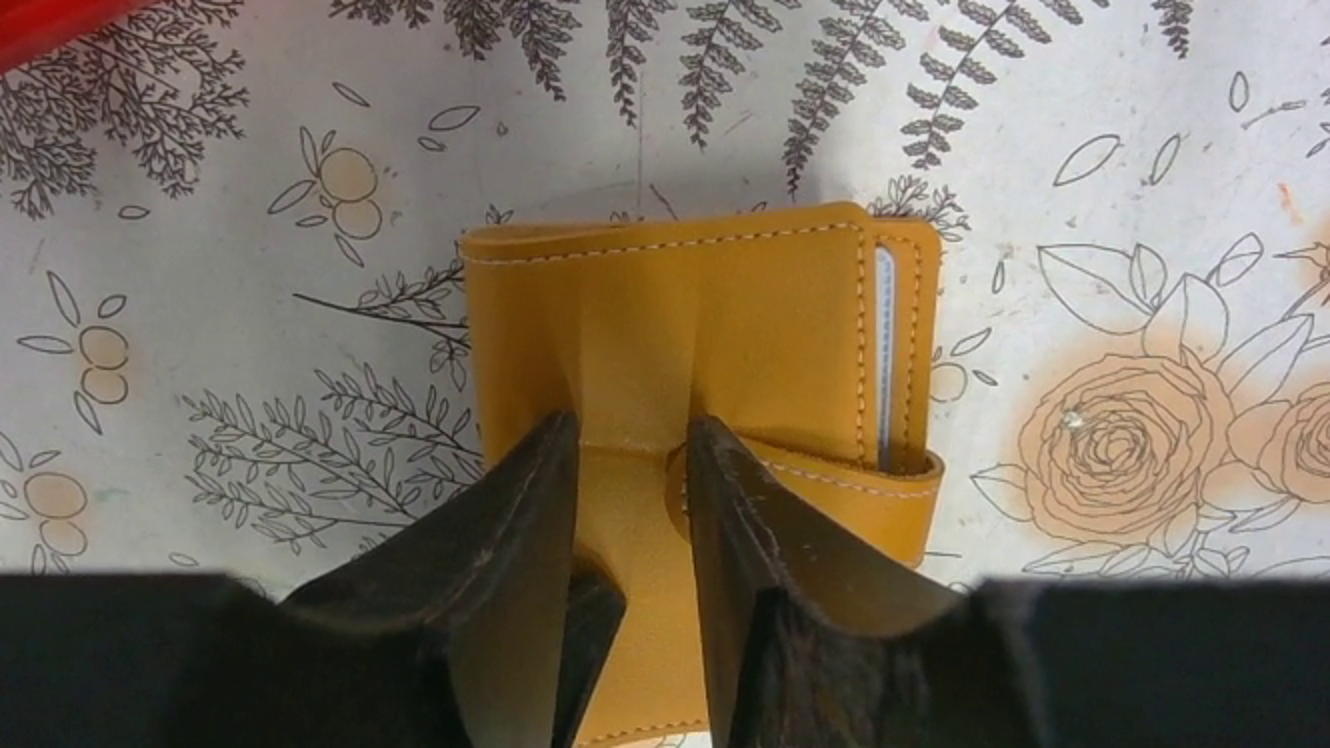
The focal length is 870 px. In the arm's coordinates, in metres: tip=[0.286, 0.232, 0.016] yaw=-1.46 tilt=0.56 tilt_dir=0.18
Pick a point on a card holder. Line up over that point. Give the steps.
Card holder: pixel (747, 319)
Where the gripper would land: (629, 431)
Error right in the picture ≈ 0.020 m
Error up in the picture ≈ 0.020 m
Picture right, in the arm's axes = (cos(yaw), sin(yaw)) = (cos(-1.46), sin(-1.46)) = (0.111, -0.994)
Picture up, in the arm's axes = (-sin(yaw), cos(yaw)) = (0.994, 0.111)
Move = error right × picture right + error up × picture up = 0.020 × (0.111, -0.994) + 0.020 × (0.994, 0.111) = (0.022, -0.018) m
New position = tip + move = (0.286, 0.232) + (0.022, -0.018) = (0.308, 0.214) m
Distance to move = √(0.022² + (-0.018)²) = 0.028 m
Lined up before the move (within 0.02 m)? 0.028 ≥ 0.02, so no
